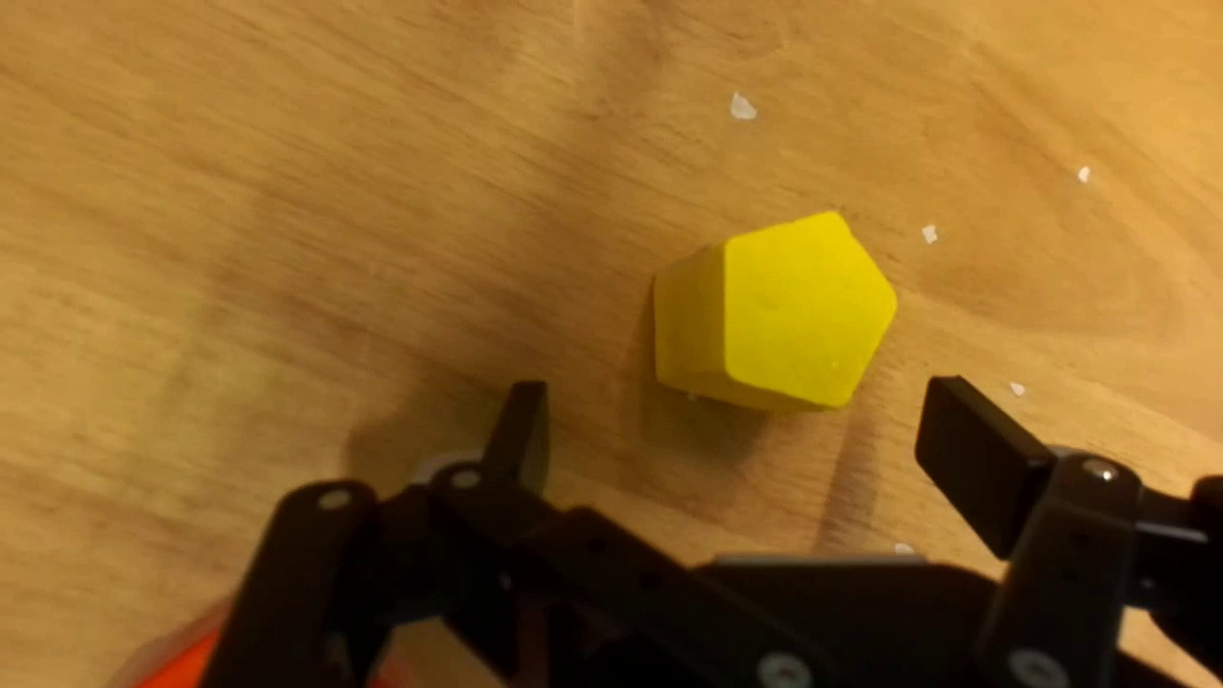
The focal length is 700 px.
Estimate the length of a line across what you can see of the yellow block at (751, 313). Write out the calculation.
Real span ≈ 5.5 cm
Edge pixels: (654, 317), (896, 308)
Apparent span = √((896 - 654)² + (317 - 308)²) = 242 px
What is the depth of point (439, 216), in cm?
16.7
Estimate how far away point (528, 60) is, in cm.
17.6
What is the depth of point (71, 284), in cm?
14.7
